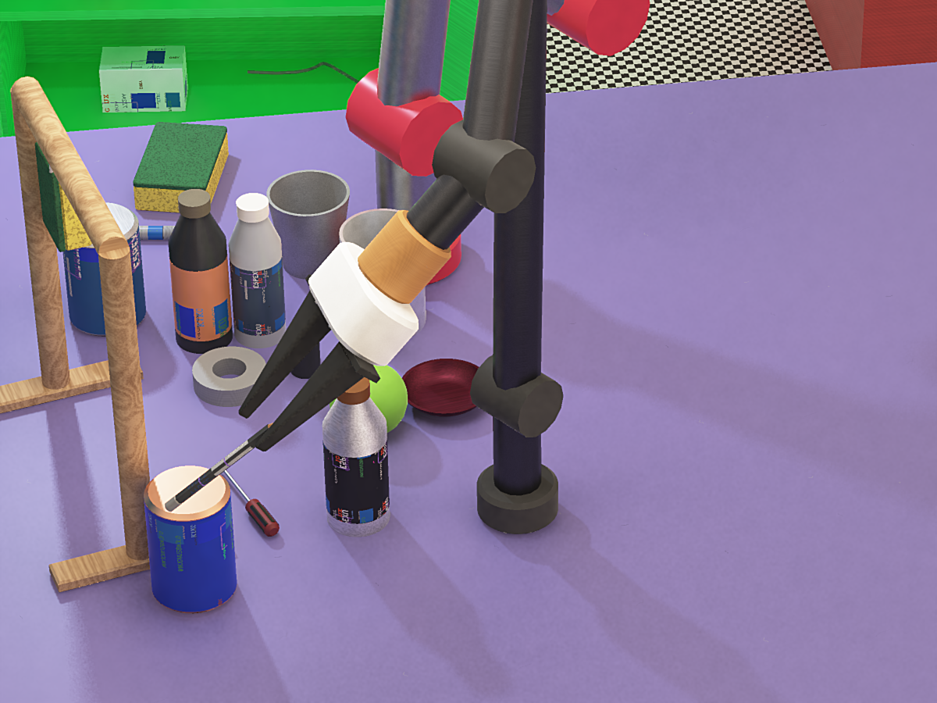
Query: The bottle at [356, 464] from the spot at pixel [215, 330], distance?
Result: around 0.32 metres
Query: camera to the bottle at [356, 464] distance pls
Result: around 3.07 metres
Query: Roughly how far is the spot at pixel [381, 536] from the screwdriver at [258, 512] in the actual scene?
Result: around 0.11 metres
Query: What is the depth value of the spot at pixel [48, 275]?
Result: around 3.21 metres
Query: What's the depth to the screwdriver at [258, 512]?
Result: around 3.13 metres
